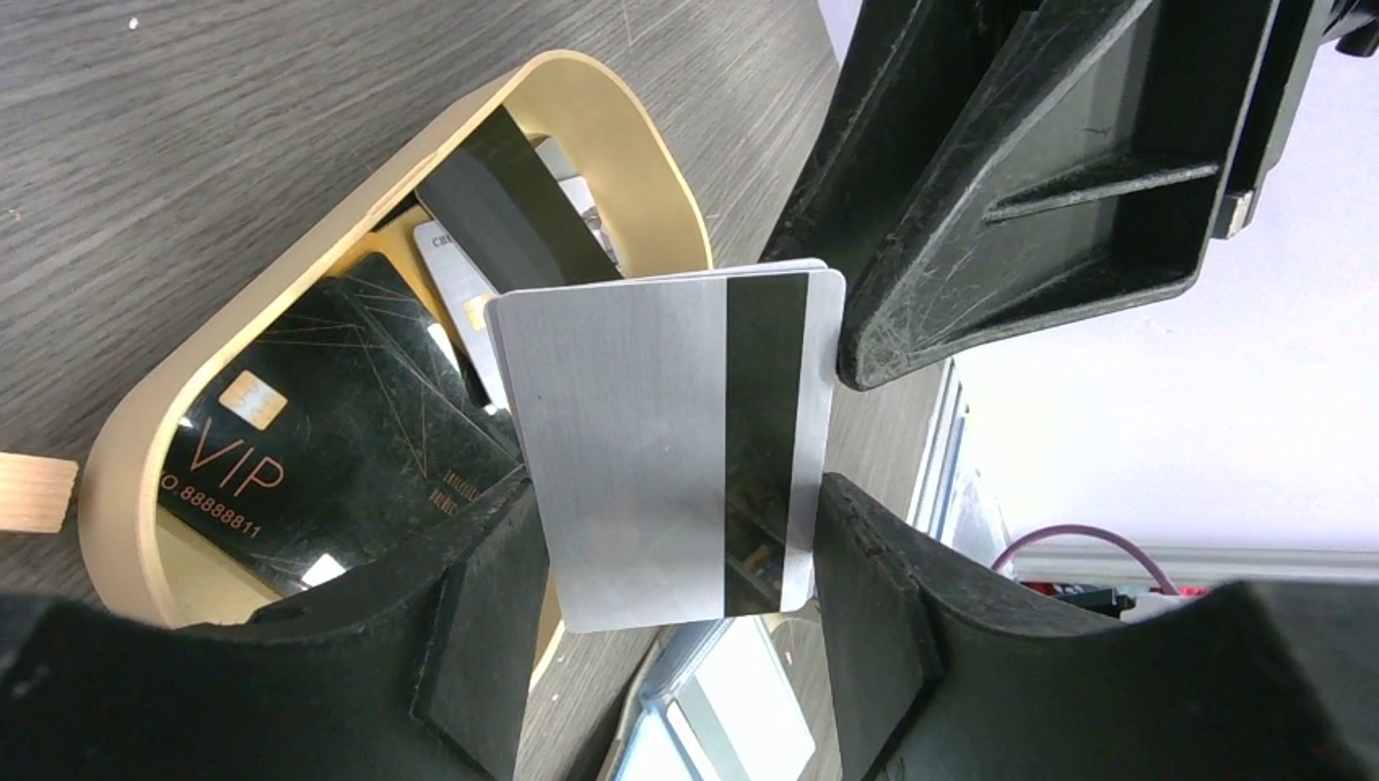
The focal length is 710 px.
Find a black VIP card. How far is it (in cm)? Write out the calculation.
Pixel: (309, 440)
Endpoints: (202, 537), (443, 356)
Size in pixels = sqrt((443 - 202)^2 + (537 - 356)^2) = 301 px
Physical size: about 6.7 cm
Depth = focal length * physical size / size in pixels = 710 * 6.7 / 301 = 15.8 cm
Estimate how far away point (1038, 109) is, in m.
0.109
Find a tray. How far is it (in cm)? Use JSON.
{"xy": [633, 130], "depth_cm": 22.8}
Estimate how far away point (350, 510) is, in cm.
16.4
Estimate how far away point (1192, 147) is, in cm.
12.8
